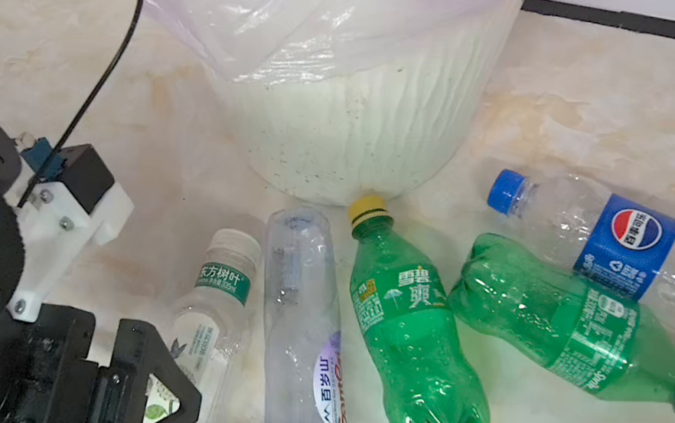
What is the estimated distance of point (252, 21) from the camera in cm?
22.3

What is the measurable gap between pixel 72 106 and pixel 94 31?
0.314 ft

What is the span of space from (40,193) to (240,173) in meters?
0.24

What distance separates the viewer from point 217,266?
37.5 cm

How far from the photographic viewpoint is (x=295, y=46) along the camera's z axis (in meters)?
0.23

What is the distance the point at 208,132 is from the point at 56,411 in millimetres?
308

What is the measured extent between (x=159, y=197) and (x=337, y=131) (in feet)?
0.65

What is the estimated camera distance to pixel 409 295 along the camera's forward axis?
342mm

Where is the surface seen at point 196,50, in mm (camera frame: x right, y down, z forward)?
(-72, -76, 249)

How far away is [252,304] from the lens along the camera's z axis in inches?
15.97

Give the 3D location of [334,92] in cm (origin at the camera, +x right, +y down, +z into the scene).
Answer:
(-0.5, -6.4, 29.4)

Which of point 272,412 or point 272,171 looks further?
point 272,171

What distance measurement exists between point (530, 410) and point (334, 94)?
0.24 metres

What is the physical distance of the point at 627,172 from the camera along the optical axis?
44.7 centimetres

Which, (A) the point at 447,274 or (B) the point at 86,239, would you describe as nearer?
(B) the point at 86,239

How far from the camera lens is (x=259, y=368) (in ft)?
1.26

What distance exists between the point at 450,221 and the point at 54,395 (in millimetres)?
314

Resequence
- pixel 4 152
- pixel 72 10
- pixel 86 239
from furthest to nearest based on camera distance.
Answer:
pixel 72 10
pixel 86 239
pixel 4 152

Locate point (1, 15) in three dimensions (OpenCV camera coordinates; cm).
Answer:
(-39.4, -21.4, 54.8)

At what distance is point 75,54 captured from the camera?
518 mm

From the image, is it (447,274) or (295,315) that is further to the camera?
(447,274)

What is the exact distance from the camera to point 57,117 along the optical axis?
484 mm

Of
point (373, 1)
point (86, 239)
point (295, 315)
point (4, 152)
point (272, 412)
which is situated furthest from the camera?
point (295, 315)
